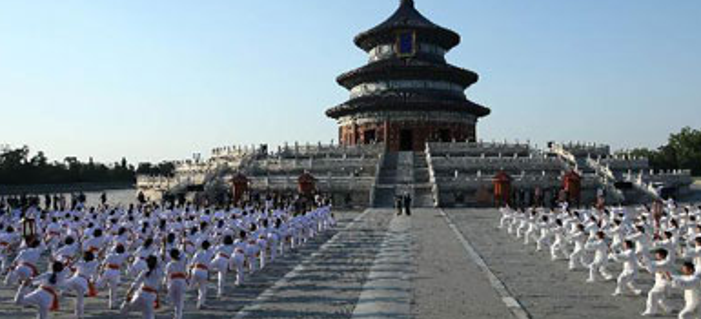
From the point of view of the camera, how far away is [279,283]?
49.9 feet

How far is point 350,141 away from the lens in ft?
193

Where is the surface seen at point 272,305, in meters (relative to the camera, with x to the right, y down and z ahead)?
(-1.45, 2.72, 12.69)

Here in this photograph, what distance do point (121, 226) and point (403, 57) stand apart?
44653mm

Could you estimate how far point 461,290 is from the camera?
13402 millimetres

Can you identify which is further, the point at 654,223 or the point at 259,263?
the point at 654,223

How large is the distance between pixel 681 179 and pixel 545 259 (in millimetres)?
29949

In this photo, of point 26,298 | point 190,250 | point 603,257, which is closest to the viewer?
point 26,298

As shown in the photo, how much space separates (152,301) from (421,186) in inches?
1161

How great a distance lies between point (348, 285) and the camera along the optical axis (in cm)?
1452

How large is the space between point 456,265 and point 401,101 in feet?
128

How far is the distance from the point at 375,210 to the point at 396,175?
6.60 metres

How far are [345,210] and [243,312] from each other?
24.7 metres

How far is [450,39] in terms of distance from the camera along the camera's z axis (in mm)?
62927

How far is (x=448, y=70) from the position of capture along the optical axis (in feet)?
192

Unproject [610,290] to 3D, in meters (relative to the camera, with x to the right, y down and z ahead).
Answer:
(5.36, 2.70, 13.47)

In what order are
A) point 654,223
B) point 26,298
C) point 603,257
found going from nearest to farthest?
point 26,298 < point 603,257 < point 654,223

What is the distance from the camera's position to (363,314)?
11492mm

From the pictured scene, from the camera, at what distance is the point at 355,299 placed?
42.2 ft

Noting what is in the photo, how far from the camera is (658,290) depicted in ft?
35.6

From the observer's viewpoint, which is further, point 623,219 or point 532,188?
point 532,188

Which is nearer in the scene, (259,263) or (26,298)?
(26,298)

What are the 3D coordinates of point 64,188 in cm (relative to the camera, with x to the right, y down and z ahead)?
(-2875, 290, 6968)
